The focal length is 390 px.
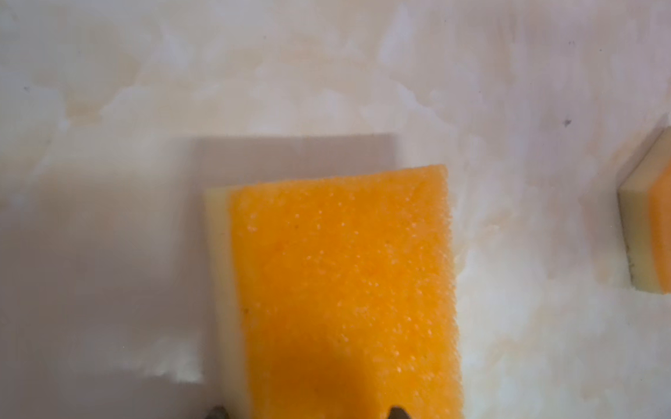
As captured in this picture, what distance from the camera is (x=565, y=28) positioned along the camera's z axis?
21.8cm

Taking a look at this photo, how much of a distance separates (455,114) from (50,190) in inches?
5.39

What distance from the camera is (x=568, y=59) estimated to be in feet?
0.723

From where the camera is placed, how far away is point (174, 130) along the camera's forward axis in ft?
0.293

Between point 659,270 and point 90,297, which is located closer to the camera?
point 90,297

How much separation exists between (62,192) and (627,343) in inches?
13.04

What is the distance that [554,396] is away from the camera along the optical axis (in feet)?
0.698

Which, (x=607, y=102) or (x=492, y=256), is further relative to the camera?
(x=607, y=102)

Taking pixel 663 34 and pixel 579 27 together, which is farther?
pixel 663 34

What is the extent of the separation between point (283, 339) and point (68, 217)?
0.051 metres

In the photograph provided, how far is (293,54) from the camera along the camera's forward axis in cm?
11.0

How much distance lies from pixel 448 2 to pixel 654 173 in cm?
20.5

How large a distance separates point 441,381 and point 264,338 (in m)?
0.061

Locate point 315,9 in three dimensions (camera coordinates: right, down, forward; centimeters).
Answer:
(-0.7, -5.5, 11.5)

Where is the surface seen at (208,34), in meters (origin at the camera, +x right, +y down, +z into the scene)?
(-0.032, -0.041, 0.094)

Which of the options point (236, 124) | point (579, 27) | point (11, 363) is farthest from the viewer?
point (579, 27)

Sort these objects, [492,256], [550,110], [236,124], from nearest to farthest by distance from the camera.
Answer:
[236,124] → [492,256] → [550,110]

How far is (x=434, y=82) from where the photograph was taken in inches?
5.88

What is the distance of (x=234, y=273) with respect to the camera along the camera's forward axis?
0.083m

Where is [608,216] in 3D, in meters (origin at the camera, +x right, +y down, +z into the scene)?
(0.167, 0.004, 0.257)

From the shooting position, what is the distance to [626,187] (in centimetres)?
26.5

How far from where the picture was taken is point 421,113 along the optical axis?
5.70 inches

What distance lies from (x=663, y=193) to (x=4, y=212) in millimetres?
327
